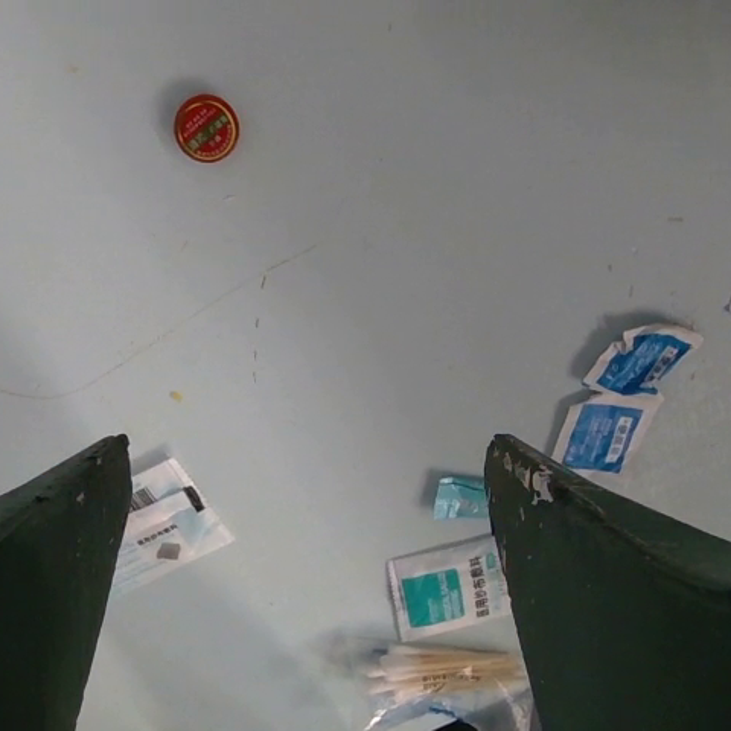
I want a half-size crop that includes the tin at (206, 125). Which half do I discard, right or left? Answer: Right
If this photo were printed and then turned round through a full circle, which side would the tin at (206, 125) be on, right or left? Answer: Left
